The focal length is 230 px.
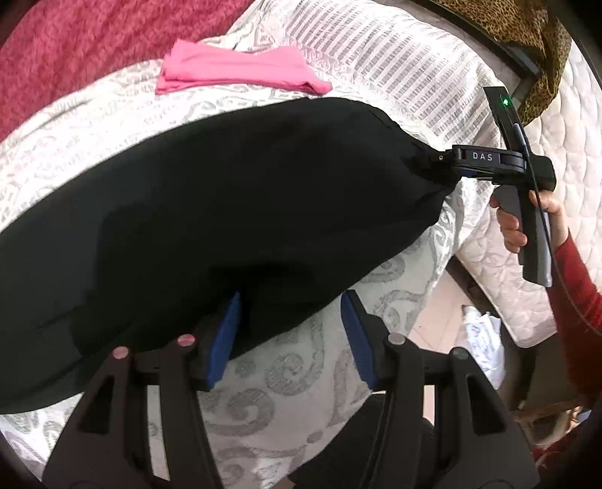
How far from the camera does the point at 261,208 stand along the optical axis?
153 mm

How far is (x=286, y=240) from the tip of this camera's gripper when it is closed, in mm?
38

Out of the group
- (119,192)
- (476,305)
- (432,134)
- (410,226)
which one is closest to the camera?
(119,192)

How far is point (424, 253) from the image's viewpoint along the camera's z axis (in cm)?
18.0

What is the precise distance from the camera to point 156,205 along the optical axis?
0.441 ft

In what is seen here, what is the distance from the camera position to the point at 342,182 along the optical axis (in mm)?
182

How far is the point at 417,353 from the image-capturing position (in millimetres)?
65

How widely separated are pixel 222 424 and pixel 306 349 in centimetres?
6.1

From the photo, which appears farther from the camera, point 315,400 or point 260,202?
point 260,202

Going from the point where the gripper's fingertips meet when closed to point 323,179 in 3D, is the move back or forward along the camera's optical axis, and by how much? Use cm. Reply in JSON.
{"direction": "forward", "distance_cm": 4.8}

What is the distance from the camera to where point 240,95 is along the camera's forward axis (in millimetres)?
279

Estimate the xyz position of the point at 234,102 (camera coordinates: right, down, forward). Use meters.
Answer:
(-0.078, -0.183, 0.263)

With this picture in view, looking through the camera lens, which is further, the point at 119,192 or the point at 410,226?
the point at 410,226

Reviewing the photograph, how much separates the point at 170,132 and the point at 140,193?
7.1 cm

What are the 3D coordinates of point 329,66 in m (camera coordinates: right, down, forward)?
(0.075, -0.356, 0.372)

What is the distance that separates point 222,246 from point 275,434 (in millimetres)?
110

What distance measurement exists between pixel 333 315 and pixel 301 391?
0.157 feet

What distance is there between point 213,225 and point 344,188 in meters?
0.105

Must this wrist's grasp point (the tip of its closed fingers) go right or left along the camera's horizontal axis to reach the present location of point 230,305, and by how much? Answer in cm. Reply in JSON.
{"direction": "left", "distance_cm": 2.9}

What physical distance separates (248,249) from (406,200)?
0.483ft

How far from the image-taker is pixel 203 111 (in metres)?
0.237

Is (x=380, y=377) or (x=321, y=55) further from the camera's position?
(x=321, y=55)

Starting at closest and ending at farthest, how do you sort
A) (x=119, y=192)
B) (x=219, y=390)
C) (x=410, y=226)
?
1. (x=219, y=390)
2. (x=119, y=192)
3. (x=410, y=226)

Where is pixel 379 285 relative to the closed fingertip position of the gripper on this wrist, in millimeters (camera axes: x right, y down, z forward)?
(60, -4, 19)

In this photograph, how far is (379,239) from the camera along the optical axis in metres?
0.162

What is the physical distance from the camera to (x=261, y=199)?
157 millimetres

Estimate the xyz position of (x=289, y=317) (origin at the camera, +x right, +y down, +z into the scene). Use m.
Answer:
(-0.002, 0.041, 0.120)
